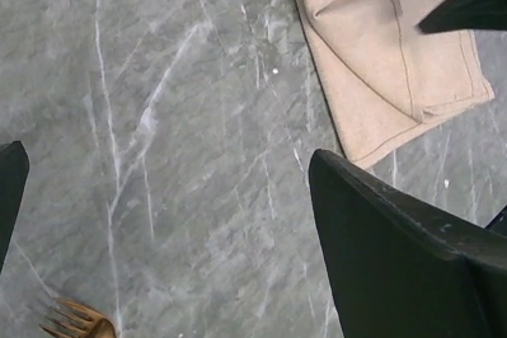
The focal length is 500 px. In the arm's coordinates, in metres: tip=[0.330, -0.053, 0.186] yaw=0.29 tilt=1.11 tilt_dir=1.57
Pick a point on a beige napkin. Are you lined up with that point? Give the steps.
Beige napkin: pixel (394, 79)
Going straight down, the gripper lands at: (33, 167)
Error right in the image ~ 0.334 m
Error up in the image ~ 0.090 m
Image right, in the arm's axes = (cos(yaw), sin(yaw)) = (cos(0.29), sin(0.29)) = (0.958, 0.286)
Image up, in the arm's axes = (-sin(yaw), cos(yaw)) = (-0.286, 0.958)
Move = error right * image right + error up * image up = 0.334 * (0.958, 0.286) + 0.090 * (-0.286, 0.958) = (0.294, 0.182) m
Target = tip + move = (0.330, -0.053) + (0.294, 0.182) = (0.624, 0.129) m
Length of the move = sqrt(0.294**2 + 0.182**2) = 0.346 m
Lined up (within 0.02 m)? 0.346 >= 0.02, so no
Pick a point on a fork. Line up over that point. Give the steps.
Fork: pixel (80, 327)
Going straight down, the gripper lands at: (33, 167)
Error right in the image ~ 0.035 m
Error up in the image ~ -0.097 m
Image right, in the arm's axes = (cos(yaw), sin(yaw)) = (cos(0.29), sin(0.29)) = (0.958, 0.286)
Image up, in the arm's axes = (-sin(yaw), cos(yaw)) = (-0.286, 0.958)
Move = error right * image right + error up * image up = 0.035 * (0.958, 0.286) + (-0.097) * (-0.286, 0.958) = (0.061, -0.083) m
Target = tip + move = (0.330, -0.053) + (0.061, -0.083) = (0.391, -0.136) m
Length of the move = sqrt(0.061**2 + (-0.083)**2) = 0.103 m
Lined up before moving (within 0.02 m)? 0.103 >= 0.02, so no
